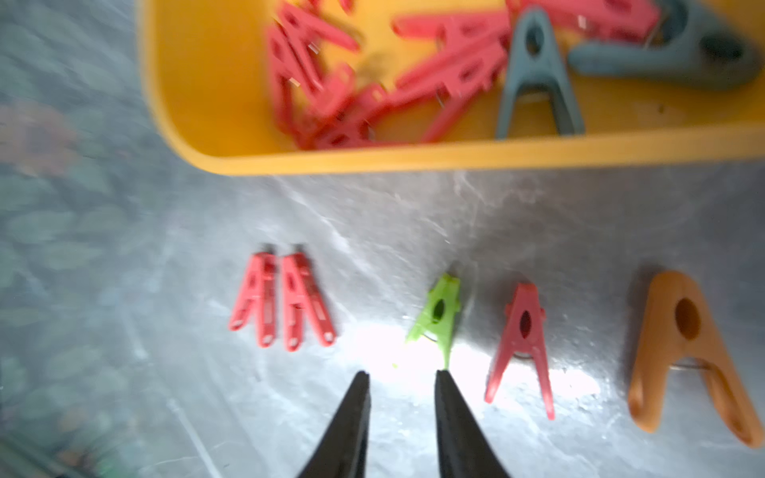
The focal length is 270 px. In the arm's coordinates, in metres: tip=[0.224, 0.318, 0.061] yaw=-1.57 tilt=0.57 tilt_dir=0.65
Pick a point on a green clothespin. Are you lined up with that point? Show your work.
Green clothespin: at (434, 324)
Going straight down, the gripper lands at: (393, 386)
Gap right in the image ≈ 0.006 m
Gap up in the image ≈ 0.008 m
Image right, in the arm's axes = (cos(yaw), sin(yaw)) = (cos(-1.57), sin(-1.57)) = (0.001, -1.000)
Image up, in the arm's axes = (-sin(yaw), cos(yaw)) = (1.000, 0.001)
Move = gap right * image right + gap up * image up = 0.006 * (0.001, -1.000) + 0.008 * (1.000, 0.001) = (0.008, -0.006) m
Goal = tip + move = (0.224, 0.318) + (0.008, -0.006) = (0.232, 0.312) m
Distance to move = sqrt(0.008^2 + (-0.006)^2) = 0.010 m
Lined up (within 0.02 m)? 0.010 < 0.02, so yes
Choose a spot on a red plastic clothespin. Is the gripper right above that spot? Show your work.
Red plastic clothespin: at (304, 302)
Going straight down, the gripper lands at: (393, 386)
Gap right in the image ≈ -0.070 m
Gap up in the image ≈ 0.011 m
Image right, in the arm's axes = (cos(yaw), sin(yaw)) = (cos(-1.57), sin(-1.57)) = (0.001, -1.000)
Image up, in the arm's axes = (-sin(yaw), cos(yaw)) = (1.000, 0.001)
Move = gap right * image right + gap up * image up = -0.070 * (0.001, -1.000) + 0.011 * (1.000, 0.001) = (0.011, 0.070) m
Goal = tip + move = (0.224, 0.318) + (0.011, 0.070) = (0.235, 0.388) m
Distance to move = sqrt(0.011^2 + 0.070^2) = 0.071 m
Lined up (within 0.02 m)? 0.071 >= 0.02, so no
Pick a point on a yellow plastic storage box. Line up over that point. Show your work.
Yellow plastic storage box: at (652, 123)
Going straight down, the gripper lands at: (393, 386)
Gap right in the image ≈ 0.091 m
Gap up in the image ≈ 0.092 m
Image right, in the arm's axes = (cos(yaw), sin(yaw)) = (cos(-1.57), sin(-1.57)) = (0.001, -1.000)
Image up, in the arm's axes = (-sin(yaw), cos(yaw)) = (1.000, 0.001)
Move = gap right * image right + gap up * image up = 0.091 * (0.001, -1.000) + 0.092 * (1.000, 0.001) = (0.092, -0.091) m
Goal = tip + move = (0.224, 0.318) + (0.092, -0.091) = (0.316, 0.227) m
Distance to move = sqrt(0.092^2 + (-0.091)^2) = 0.129 m
Lined up before moving (within 0.02 m)? 0.129 >= 0.02, so no
